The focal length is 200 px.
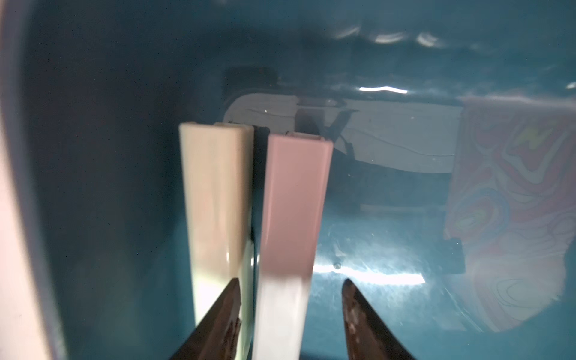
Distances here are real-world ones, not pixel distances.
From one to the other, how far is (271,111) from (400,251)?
11.1cm

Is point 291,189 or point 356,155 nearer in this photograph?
point 291,189

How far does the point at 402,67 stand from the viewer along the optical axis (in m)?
0.098

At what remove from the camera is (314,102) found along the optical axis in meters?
0.108

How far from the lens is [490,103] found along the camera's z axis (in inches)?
3.96

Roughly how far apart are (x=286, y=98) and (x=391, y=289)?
129 mm

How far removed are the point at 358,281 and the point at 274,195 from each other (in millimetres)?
92

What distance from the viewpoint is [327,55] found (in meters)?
0.099

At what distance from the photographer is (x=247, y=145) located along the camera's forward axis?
0.098m

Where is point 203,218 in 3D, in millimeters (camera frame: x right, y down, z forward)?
(-40, 18, 96)

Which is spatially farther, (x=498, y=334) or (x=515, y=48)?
(x=498, y=334)

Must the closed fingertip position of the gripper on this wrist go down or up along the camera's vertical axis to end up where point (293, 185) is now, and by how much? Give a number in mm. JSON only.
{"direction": "up", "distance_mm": 47}

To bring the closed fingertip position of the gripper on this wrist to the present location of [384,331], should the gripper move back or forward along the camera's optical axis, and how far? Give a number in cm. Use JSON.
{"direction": "back", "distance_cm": 3.1}

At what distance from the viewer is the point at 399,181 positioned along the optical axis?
0.114m

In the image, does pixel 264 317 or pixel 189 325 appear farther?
pixel 189 325

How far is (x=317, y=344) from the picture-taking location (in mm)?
145

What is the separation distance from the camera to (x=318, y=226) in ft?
0.274

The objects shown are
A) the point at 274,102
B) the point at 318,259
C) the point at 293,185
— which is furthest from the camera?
the point at 318,259

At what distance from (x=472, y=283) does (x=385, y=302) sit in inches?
2.12

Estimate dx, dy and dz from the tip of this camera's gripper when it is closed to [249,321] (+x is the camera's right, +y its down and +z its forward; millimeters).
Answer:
(-24, 32, 28)

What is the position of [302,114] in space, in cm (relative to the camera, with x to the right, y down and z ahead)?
(0.8, -3.2, 11.0)

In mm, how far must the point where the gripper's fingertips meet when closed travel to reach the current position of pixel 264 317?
17

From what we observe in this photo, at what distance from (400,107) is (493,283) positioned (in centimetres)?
11.9

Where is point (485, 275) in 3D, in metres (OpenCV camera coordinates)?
(0.121, 0.056, 0.123)

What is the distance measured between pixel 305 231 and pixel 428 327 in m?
0.125

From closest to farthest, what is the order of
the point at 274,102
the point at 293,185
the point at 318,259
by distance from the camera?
the point at 293,185, the point at 274,102, the point at 318,259

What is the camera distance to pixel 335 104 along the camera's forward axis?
10.8cm
